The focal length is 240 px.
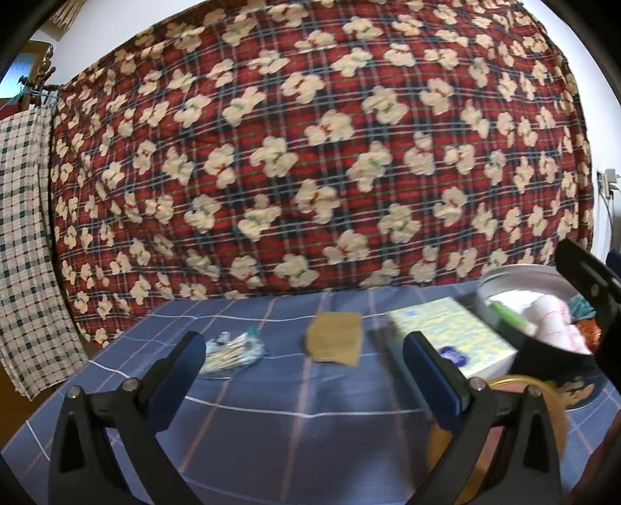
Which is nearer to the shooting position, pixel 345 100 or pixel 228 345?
pixel 228 345

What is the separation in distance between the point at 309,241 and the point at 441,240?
9.82 inches

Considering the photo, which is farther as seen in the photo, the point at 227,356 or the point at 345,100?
the point at 345,100

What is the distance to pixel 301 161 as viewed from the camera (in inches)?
13.97

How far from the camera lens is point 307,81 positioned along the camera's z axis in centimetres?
31.5

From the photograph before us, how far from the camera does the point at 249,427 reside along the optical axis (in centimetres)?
17.6

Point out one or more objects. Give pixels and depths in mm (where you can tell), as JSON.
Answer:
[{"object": "round tin", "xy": [543, 307]}, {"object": "red bear-print quilt", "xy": [310, 155], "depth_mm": 351}, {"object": "red pouch", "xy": [588, 336]}, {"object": "yellow-patterned tissue pack", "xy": [450, 334], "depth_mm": 187}, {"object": "blue checked worktop", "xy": [271, 427], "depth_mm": 176}]

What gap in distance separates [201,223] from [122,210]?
23.5 cm

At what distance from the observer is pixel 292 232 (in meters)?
0.400

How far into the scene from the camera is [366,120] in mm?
324

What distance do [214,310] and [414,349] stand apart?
39.9 centimetres

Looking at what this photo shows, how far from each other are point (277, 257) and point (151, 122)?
1.290 feet

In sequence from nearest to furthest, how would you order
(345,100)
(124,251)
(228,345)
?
(228,345) < (345,100) < (124,251)

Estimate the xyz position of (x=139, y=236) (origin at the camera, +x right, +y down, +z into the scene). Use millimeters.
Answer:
(-384, -69, 458)

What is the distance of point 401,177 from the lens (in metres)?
0.354

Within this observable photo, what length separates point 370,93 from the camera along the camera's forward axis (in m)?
0.306

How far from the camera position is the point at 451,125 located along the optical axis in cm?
31.1

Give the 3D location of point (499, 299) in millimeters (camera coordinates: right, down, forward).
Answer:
(319, 55, 288)
